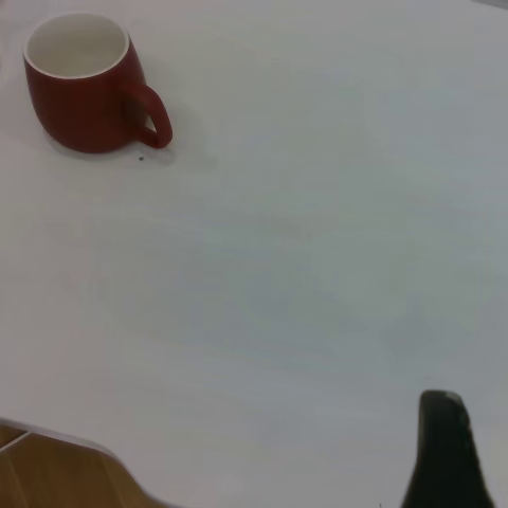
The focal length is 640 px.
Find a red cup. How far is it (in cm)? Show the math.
Pixel: (86, 86)
Opposite edges: (37, 117), (141, 66)
Size in pixels = √((141 − 37)² + (117 − 66)²) = 116 px
Physical size ≈ 9.5 cm
Depth = focal length × physical size ÷ size in pixels = 640 × 9.5 ÷ 116 = 52.4 cm
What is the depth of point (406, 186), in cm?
58.1
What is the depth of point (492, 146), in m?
0.614
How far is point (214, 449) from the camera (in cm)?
44.9
